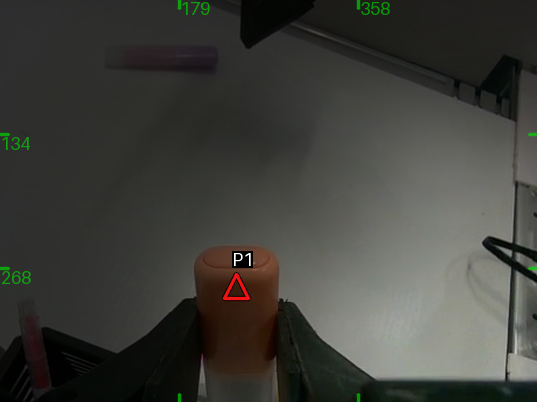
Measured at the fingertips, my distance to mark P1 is 2.5 cm.
